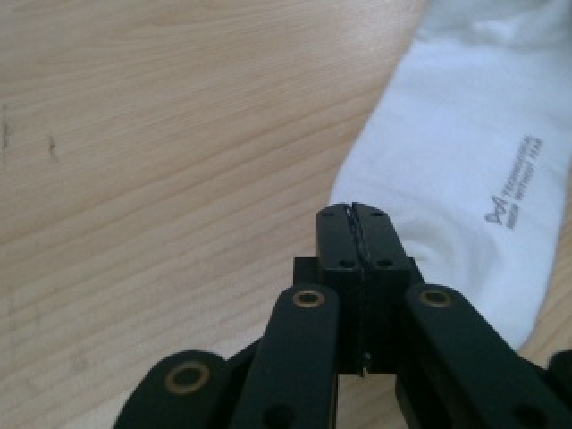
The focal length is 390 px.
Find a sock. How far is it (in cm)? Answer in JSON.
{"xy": [458, 163], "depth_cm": 14.9}
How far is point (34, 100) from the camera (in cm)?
19.0
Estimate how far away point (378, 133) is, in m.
0.165
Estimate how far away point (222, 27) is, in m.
0.208
